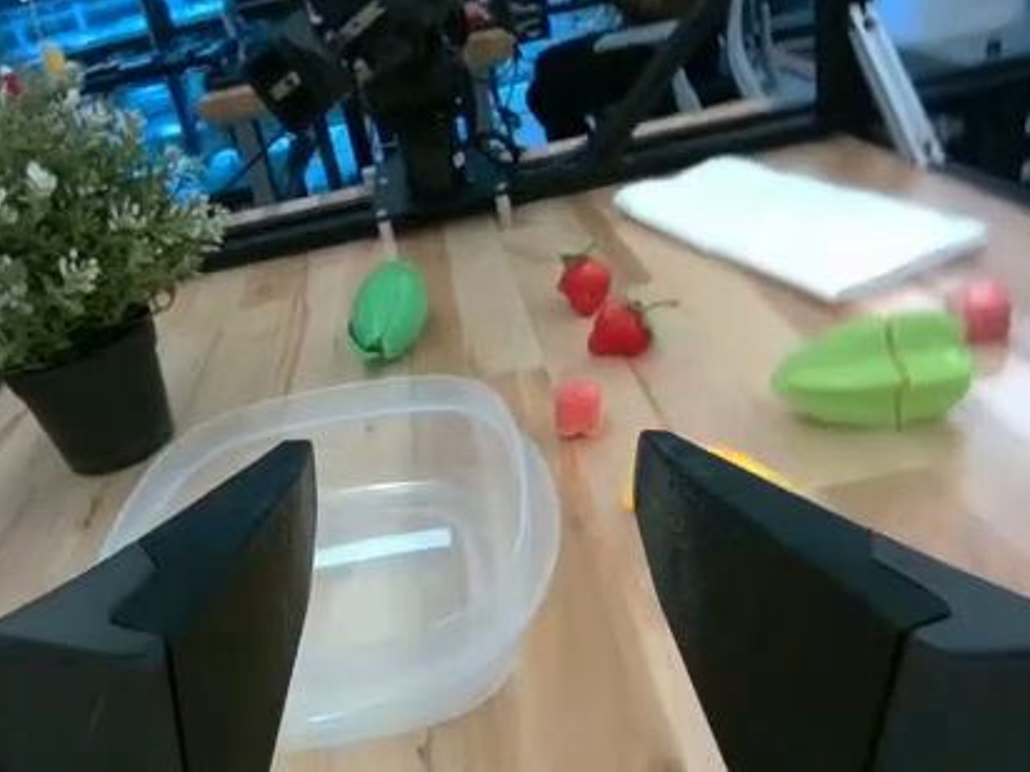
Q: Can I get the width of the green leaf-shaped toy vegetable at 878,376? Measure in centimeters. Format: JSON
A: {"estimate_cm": 4.7}
